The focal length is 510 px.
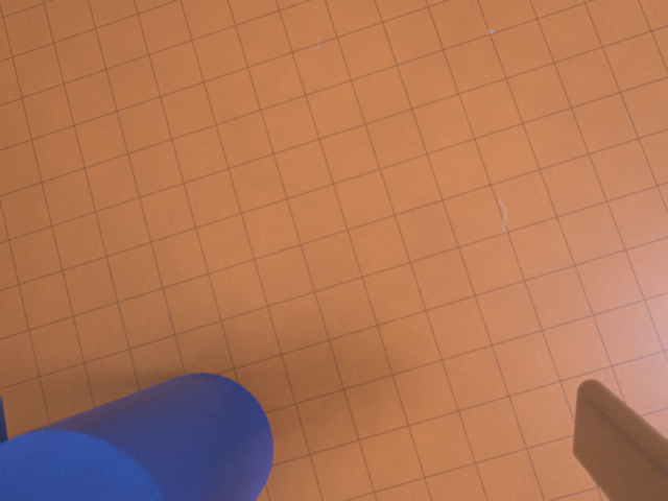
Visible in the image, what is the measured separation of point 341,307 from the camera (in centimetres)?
14.2

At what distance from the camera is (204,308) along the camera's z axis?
145mm

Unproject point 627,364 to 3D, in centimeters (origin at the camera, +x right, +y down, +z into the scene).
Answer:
(7.8, 3.0, 13.4)

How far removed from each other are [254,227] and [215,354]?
38 mm

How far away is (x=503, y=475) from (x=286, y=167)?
0.10 meters

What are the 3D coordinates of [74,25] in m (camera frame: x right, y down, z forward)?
(-0.081, -0.070, 0.158)

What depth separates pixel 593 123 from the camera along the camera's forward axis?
141 millimetres

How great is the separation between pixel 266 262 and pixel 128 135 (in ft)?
0.19

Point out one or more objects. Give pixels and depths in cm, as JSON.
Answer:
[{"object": "cylinder", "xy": [147, 448], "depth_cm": 8.2}]

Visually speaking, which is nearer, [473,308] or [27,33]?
[473,308]

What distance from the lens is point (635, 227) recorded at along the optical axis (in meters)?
0.14

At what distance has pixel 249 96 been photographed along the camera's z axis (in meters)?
0.15

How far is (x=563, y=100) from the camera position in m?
0.14

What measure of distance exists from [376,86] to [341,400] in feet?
0.29

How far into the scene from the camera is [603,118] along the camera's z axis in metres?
0.14

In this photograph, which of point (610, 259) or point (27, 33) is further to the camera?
point (27, 33)

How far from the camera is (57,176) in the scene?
0.15 meters
